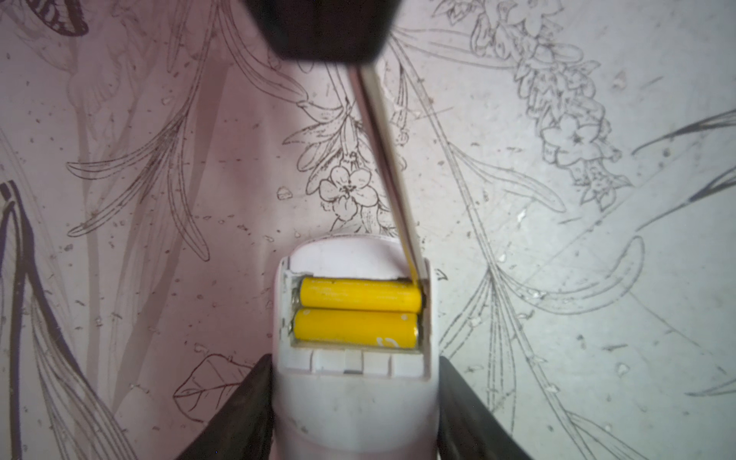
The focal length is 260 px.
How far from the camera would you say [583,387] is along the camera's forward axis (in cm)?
9.1

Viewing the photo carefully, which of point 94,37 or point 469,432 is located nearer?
point 469,432

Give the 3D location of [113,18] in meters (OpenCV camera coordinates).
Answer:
(-0.115, -0.093, 0.124)

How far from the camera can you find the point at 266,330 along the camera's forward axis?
106 mm

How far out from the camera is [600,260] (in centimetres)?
9.2

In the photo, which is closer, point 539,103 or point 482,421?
point 482,421

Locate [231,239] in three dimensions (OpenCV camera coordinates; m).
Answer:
(-0.052, 0.006, 0.110)

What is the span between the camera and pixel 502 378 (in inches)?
3.72

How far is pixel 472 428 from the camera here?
63 mm

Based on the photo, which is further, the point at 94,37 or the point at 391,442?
the point at 94,37

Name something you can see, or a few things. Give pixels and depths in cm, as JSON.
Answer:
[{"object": "white remote control", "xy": [354, 401], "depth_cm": 7.7}]

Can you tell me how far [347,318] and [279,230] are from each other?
0.045m

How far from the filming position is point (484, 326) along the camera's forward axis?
96 mm

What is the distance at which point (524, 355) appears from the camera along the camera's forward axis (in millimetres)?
94

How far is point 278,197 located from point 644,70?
0.143m

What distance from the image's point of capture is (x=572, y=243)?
93 millimetres

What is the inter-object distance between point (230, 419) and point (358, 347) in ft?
0.126

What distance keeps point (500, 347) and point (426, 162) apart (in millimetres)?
70
